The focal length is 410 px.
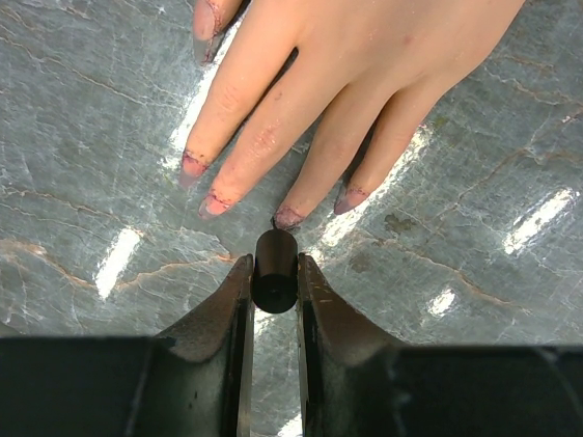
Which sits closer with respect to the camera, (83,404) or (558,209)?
(83,404)

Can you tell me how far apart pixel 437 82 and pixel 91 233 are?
16.6 centimetres

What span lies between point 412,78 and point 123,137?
0.119 m

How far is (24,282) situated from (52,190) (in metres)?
0.064

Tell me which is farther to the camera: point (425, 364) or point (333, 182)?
point (333, 182)

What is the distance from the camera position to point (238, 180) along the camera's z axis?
0.510 ft

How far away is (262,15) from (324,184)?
65 millimetres

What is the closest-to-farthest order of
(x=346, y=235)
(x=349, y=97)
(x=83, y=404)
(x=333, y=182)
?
1. (x=83, y=404)
2. (x=349, y=97)
3. (x=333, y=182)
4. (x=346, y=235)

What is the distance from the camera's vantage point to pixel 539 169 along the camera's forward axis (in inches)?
6.56

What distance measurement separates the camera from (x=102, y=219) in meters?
0.192

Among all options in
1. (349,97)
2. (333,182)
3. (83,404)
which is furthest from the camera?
(333,182)

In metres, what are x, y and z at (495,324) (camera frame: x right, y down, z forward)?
(0.102, 0.053, 0.205)

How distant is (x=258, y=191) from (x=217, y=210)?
0.066 feet

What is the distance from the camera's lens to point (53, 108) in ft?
0.550

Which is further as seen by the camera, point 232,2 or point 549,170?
point 549,170

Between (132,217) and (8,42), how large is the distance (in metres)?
0.085

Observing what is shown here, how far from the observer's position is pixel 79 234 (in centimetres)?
19.6

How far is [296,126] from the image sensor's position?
0.137 meters

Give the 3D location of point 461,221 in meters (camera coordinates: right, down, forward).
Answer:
(0.074, 0.001, 0.180)

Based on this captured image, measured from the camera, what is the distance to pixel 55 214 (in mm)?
192

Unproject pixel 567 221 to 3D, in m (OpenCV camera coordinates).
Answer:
(0.119, 0.001, 0.176)

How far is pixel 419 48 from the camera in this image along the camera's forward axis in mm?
117

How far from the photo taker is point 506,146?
0.163 meters
